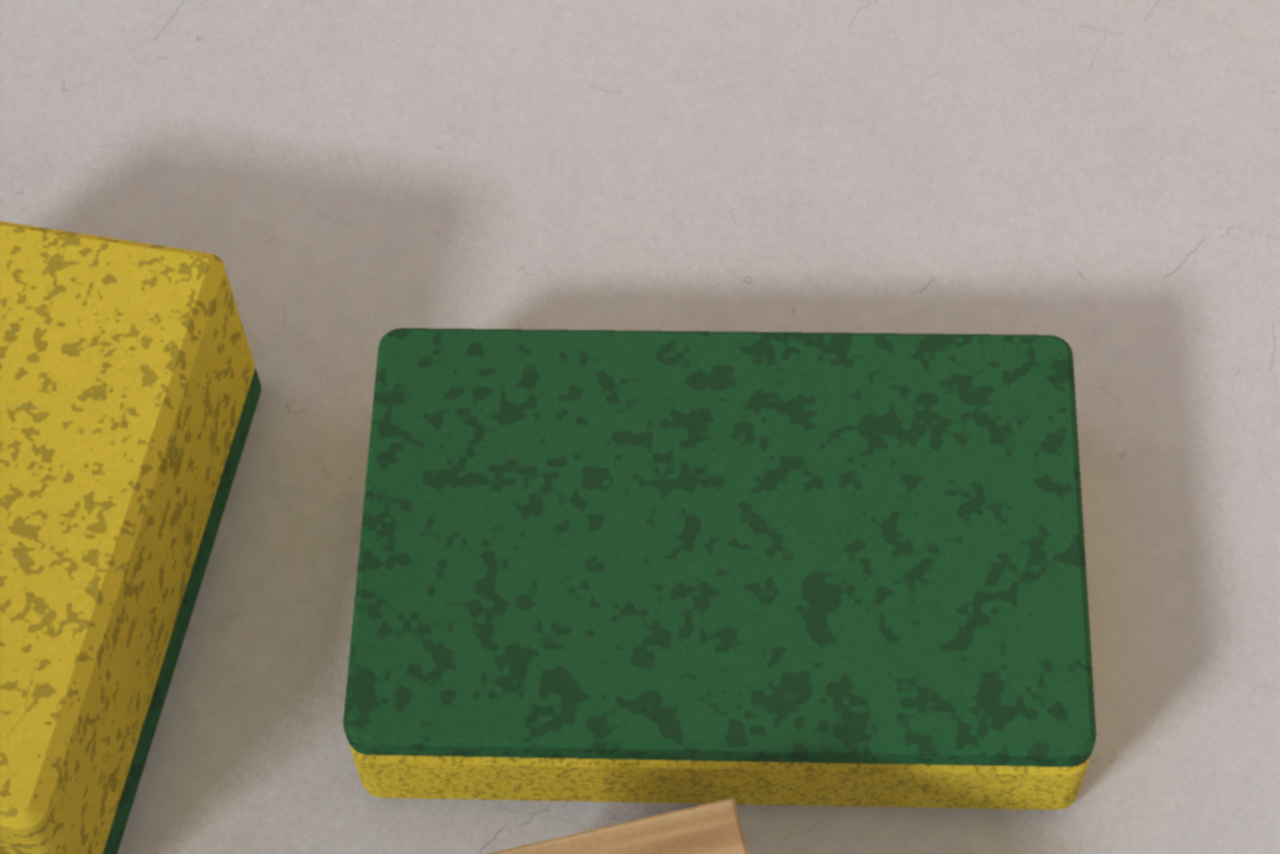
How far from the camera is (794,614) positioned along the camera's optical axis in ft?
1.24

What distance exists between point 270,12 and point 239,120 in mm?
25

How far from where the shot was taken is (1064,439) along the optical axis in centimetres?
39.1

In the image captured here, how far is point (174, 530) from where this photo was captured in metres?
0.39

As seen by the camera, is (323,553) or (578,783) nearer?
(578,783)

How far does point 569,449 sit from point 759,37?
0.11m

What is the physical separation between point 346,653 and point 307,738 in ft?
0.05

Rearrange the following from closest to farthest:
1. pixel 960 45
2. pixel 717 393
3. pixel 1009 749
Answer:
pixel 1009 749 → pixel 717 393 → pixel 960 45

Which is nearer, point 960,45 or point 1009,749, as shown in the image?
point 1009,749

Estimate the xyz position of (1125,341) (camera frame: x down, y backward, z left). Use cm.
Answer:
(-1.4, -42.8, -8.1)

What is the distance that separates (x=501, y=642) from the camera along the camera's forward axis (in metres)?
0.38

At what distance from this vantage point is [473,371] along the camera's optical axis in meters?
0.40

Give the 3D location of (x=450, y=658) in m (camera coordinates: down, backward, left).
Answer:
(0.034, -0.376, 0.028)

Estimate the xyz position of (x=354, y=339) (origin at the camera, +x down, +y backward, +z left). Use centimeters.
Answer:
(-1.5, -43.3, 4.8)

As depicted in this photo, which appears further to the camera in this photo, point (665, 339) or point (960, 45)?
point (960, 45)

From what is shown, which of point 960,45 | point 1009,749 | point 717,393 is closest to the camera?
point 1009,749

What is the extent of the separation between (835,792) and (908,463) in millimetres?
51

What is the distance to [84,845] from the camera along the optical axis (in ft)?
1.22

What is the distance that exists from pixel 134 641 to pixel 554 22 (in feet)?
0.49

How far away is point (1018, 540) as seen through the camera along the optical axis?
383 mm

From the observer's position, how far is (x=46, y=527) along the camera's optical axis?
37.1 centimetres

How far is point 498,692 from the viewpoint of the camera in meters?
0.37

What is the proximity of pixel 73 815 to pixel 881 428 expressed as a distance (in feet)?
0.44
